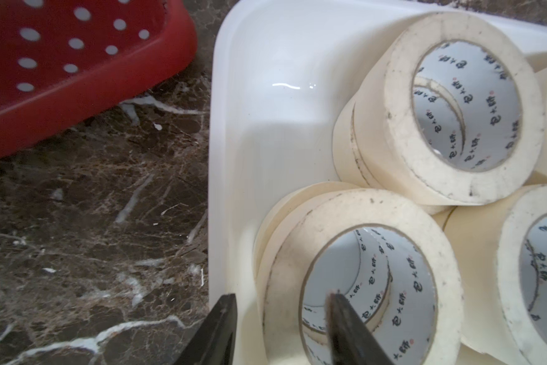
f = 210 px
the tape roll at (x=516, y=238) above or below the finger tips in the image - above
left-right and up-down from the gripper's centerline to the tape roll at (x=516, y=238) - right: 5.5 in and up: 0.2 in
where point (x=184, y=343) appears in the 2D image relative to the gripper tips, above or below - below
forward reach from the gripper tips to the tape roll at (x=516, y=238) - 1.4 in
